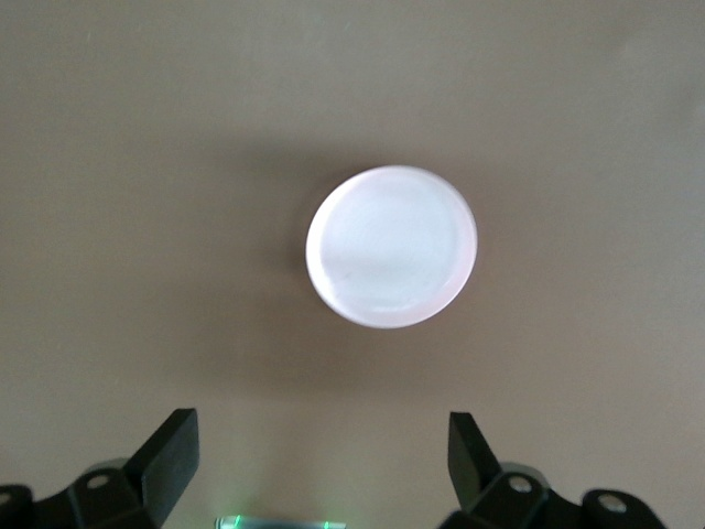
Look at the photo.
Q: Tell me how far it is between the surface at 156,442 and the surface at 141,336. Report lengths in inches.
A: Around 17.3 in.
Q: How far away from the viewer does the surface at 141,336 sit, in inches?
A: Around 20.3 in.
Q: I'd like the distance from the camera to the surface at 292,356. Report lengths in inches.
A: Around 21.0 in.
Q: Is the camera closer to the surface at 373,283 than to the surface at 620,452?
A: Yes.
